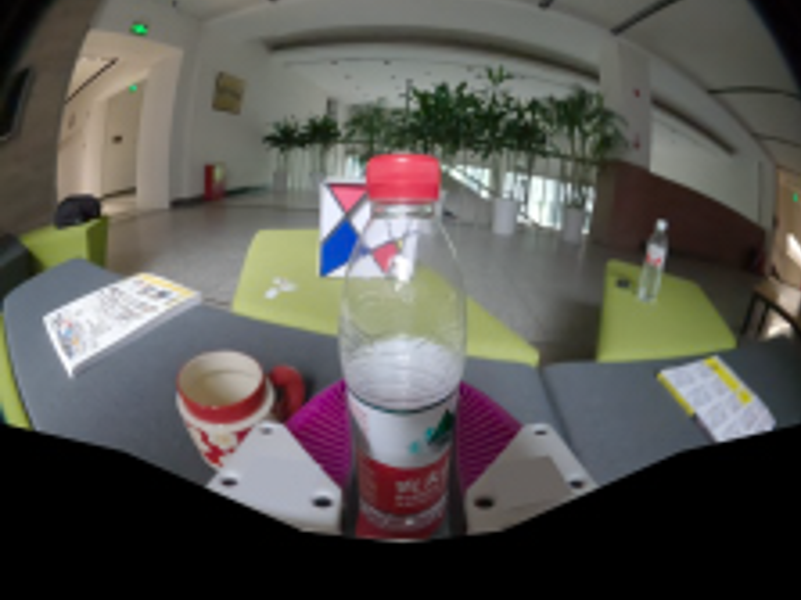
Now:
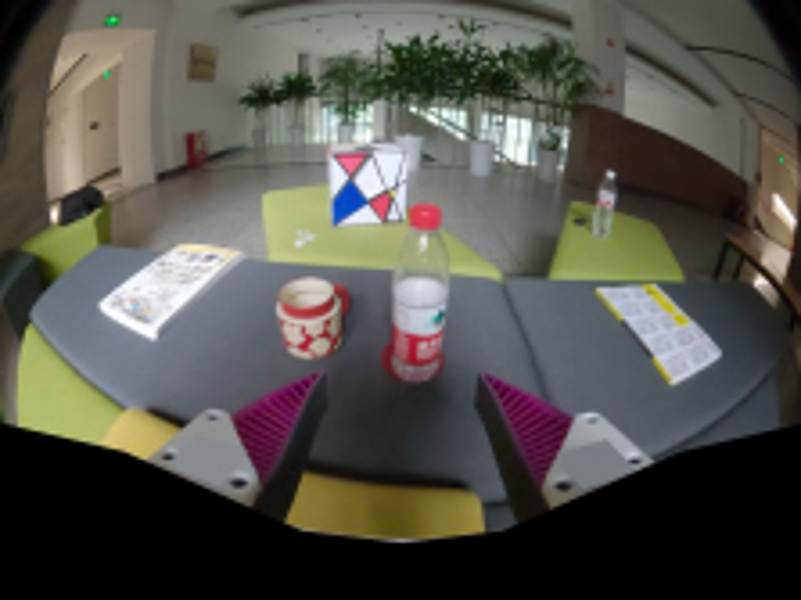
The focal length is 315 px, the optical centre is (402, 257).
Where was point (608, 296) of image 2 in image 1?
[674, 381]
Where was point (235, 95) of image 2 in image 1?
[259, 132]
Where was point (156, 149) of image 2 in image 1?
[173, 174]
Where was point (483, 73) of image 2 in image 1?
[510, 126]
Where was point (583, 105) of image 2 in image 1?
[610, 161]
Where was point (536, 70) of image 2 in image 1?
[564, 123]
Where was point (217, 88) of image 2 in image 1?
[241, 122]
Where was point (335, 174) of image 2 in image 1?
[328, 209]
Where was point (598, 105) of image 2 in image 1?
[624, 160]
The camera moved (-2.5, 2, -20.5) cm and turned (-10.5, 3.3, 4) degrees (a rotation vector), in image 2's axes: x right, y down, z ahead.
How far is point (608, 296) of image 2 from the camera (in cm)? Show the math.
Same point in image 1: (674, 381)
Lens distortion: too large to triangulate
Depth ≈ 57.6 cm
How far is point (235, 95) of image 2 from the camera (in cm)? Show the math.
Same point in image 1: (259, 132)
Lens distortion: too large to triangulate
Depth ≈ 494.3 cm
